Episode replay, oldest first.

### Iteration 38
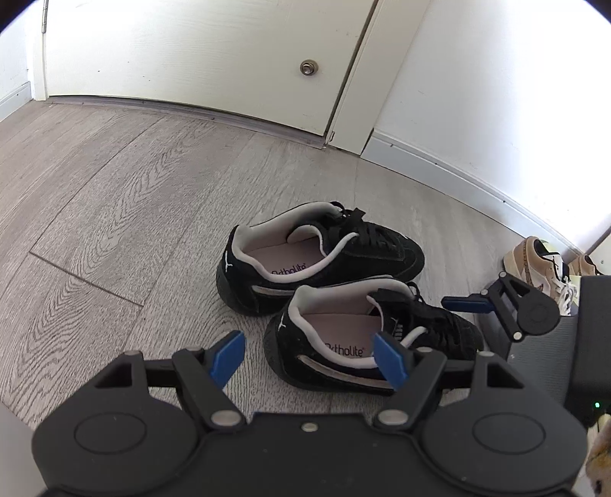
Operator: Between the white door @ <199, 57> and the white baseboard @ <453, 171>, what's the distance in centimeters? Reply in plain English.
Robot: 50.7 cm
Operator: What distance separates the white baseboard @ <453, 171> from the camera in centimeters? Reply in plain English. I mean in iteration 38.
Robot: It's 46.7 cm away.

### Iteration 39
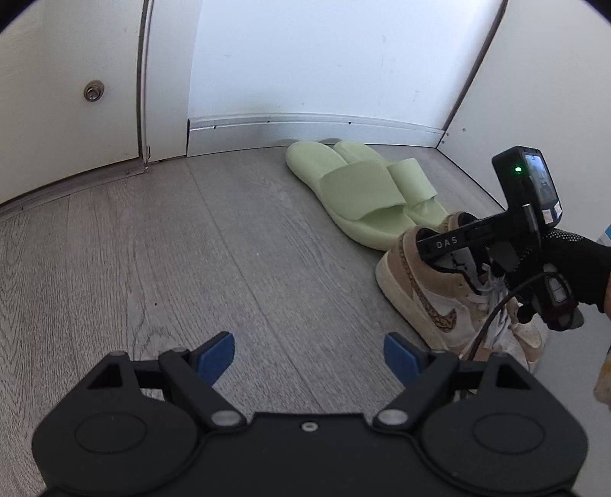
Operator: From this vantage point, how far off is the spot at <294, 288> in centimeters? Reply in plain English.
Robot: 30.8 cm, roughly.
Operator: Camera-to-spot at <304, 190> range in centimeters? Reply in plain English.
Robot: 42.1 cm, roughly.

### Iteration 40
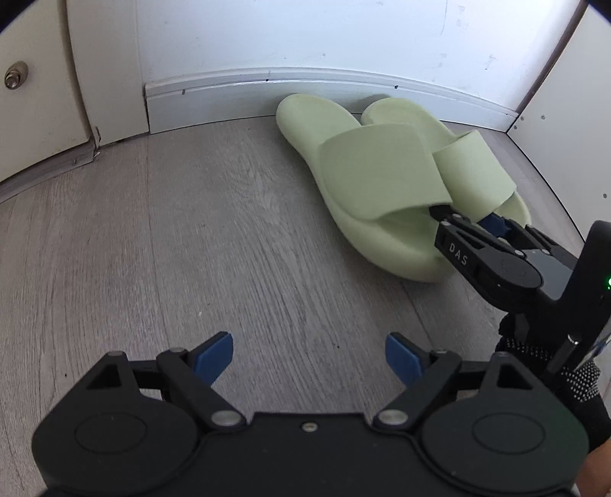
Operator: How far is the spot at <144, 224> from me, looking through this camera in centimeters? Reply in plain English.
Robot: 22.6 cm.
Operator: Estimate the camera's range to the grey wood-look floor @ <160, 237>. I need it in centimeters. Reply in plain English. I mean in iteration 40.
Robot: 22.4 cm, roughly.
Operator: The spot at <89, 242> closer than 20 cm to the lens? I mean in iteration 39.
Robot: no
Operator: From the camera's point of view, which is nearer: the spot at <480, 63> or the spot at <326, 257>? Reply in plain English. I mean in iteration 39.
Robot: The spot at <326, 257> is in front.
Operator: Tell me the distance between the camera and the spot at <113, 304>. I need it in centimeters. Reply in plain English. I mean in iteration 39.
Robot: About 23.7 cm.
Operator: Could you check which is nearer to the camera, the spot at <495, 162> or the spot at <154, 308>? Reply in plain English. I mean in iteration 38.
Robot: The spot at <154, 308>.
